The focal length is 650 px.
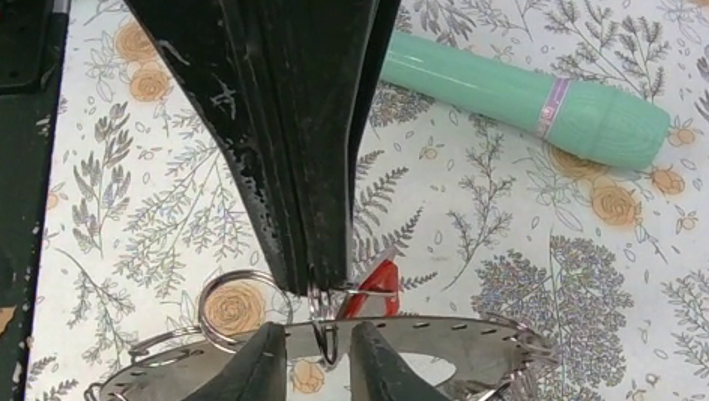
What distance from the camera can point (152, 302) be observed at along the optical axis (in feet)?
1.20

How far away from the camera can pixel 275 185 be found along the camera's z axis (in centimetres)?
12.0

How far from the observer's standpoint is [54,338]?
13.87 inches

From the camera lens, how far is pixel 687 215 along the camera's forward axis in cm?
40.2

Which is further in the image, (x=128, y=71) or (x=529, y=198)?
(x=128, y=71)

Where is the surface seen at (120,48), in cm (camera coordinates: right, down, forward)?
(-16.4, -10.5, 45.5)

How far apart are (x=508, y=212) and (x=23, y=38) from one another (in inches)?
13.71

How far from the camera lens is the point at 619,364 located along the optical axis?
35.6cm

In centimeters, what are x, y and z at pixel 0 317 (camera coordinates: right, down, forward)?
(-20.3, 6.7, 35.6)

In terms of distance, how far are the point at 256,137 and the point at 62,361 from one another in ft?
0.96

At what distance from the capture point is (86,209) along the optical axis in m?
0.39

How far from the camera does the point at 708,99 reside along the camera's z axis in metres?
0.45

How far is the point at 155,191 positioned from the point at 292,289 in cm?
28.6

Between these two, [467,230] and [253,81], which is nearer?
[253,81]

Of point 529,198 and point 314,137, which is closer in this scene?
point 314,137

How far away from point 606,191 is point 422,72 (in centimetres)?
13.5

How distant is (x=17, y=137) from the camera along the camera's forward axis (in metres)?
0.42

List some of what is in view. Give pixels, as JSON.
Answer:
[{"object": "red tag", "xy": [376, 281]}]
